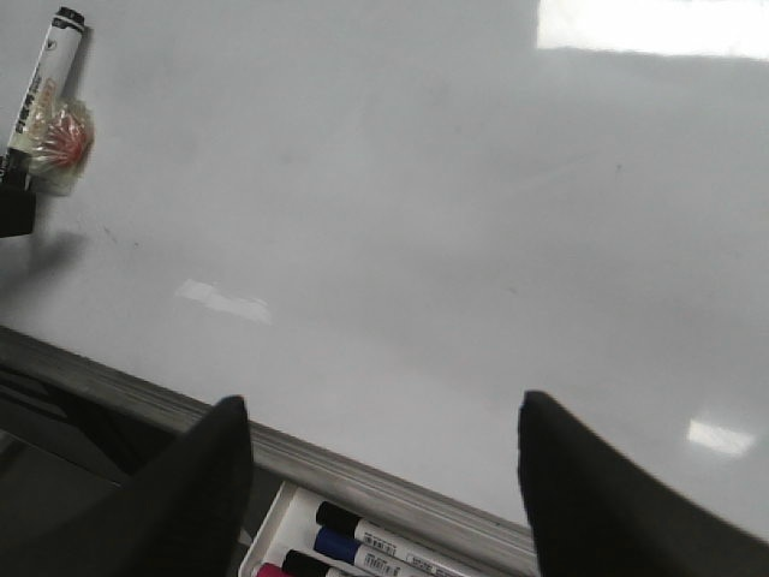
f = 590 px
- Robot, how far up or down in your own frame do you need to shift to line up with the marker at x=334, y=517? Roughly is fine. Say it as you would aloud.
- down: two hundred thirty-one millimetres
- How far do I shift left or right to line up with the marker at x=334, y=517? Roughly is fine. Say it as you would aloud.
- left: thirty-five millimetres
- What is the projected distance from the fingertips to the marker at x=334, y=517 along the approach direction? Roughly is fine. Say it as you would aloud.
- two hundred twenty-eight millimetres
